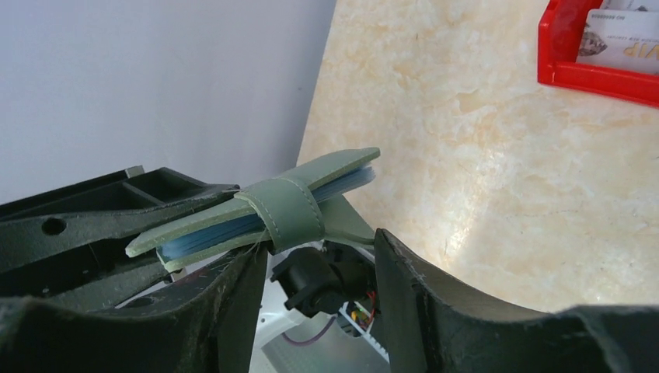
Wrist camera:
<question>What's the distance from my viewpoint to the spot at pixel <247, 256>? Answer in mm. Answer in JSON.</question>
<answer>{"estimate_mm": 110}</answer>
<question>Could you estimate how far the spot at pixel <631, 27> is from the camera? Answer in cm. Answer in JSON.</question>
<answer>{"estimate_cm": 28.3}</answer>
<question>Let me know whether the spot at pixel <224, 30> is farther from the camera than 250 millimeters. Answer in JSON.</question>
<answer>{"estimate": true}</answer>
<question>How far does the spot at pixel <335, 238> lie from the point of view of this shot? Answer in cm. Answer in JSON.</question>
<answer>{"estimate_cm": 13.4}</answer>
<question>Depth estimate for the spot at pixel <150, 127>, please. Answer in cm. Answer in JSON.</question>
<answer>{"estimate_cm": 56.1}</answer>
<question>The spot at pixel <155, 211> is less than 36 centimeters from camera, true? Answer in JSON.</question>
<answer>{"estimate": true}</answer>
